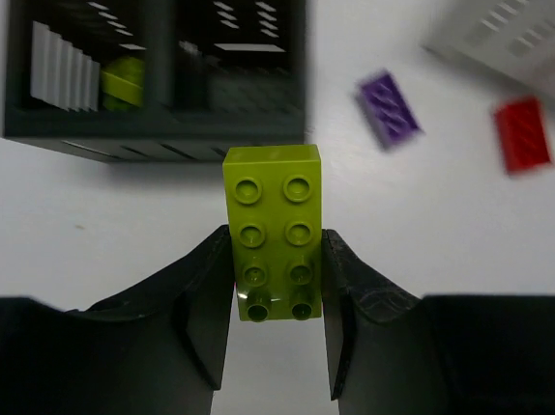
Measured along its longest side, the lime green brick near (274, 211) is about 0.07 m.
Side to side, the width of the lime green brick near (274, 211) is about 0.03 m.
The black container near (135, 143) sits 0.25 m from the camera.
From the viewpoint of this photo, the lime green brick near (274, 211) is 0.13 m away.
